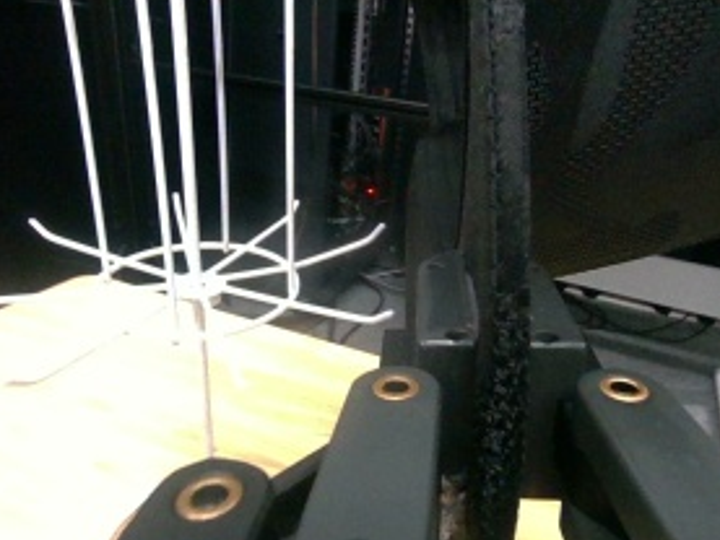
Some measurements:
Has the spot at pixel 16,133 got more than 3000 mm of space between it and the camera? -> No.
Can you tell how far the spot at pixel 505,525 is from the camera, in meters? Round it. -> 0.07 m.
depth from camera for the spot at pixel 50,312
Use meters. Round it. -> 0.66 m.
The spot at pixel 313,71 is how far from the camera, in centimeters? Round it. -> 173 cm.
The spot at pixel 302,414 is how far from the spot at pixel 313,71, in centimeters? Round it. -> 141 cm.
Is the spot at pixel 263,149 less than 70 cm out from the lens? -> No.
